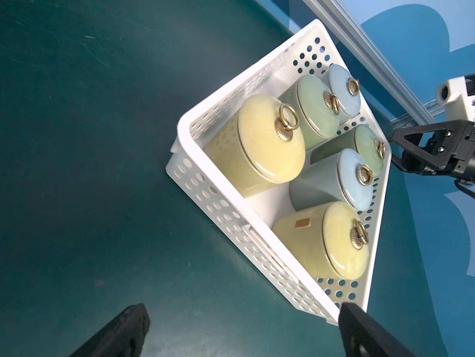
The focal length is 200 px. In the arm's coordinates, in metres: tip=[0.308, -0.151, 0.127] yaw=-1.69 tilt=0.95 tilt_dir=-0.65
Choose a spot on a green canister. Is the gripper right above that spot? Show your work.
Green canister: at (308, 95)
Where the gripper would land: (172, 285)
Gap right in the image ≈ 0.110 m
Gap up in the image ≈ 0.191 m
Image right, in the arm's axes = (cos(yaw), sin(yaw)) = (cos(-1.69), sin(-1.69)) = (-0.119, -0.993)
Image up, in the arm's axes = (-sin(yaw), cos(yaw)) = (0.993, -0.119)
Move = gap right · image right + gap up · image up = 0.110 · (-0.119, -0.993) + 0.191 · (0.993, -0.119) = (0.177, -0.132) m
Target = tip + move = (0.308, -0.151) + (0.177, -0.132) = (0.485, -0.283) m
Distance to move = √(0.177² + (-0.132)²) = 0.221 m
Lined up (within 0.02 m)? 0.221 ≥ 0.02, so no
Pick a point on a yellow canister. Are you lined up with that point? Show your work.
Yellow canister: at (257, 149)
Where the gripper would land: (172, 285)
Gap right in the image ≈ 0.033 m
Gap up in the image ≈ 0.102 m
Image right, in the arm's axes = (cos(yaw), sin(yaw)) = (cos(-1.69), sin(-1.69)) = (-0.119, -0.993)
Image up, in the arm's axes = (-sin(yaw), cos(yaw)) = (0.993, -0.119)
Move = gap right · image right + gap up · image up = 0.033 · (-0.119, -0.993) + 0.102 · (0.993, -0.119) = (0.097, -0.045) m
Target = tip + move = (0.308, -0.151) + (0.097, -0.045) = (0.405, -0.196) m
Distance to move = √(0.097² + (-0.045)²) = 0.107 m
Lined up (within 0.02 m)? 0.107 ≥ 0.02, so no
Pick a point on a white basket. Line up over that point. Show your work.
White basket: at (245, 218)
Where the gripper would land: (172, 285)
Gap right in the image ≈ 0.029 m
Gap up in the image ≈ 0.049 m
Image right, in the arm's axes = (cos(yaw), sin(yaw)) = (cos(-1.69), sin(-1.69)) = (-0.119, -0.993)
Image up, in the arm's axes = (-sin(yaw), cos(yaw)) = (0.993, -0.119)
Move = gap right · image right + gap up · image up = 0.029 · (-0.119, -0.993) + 0.049 · (0.993, -0.119) = (0.045, -0.035) m
Target = tip + move = (0.308, -0.151) + (0.045, -0.035) = (0.353, -0.186) m
Distance to move = √(0.045² + (-0.035)²) = 0.057 m
Lined up already (within 0.02 m)? 0.057 ≥ 0.02, so no
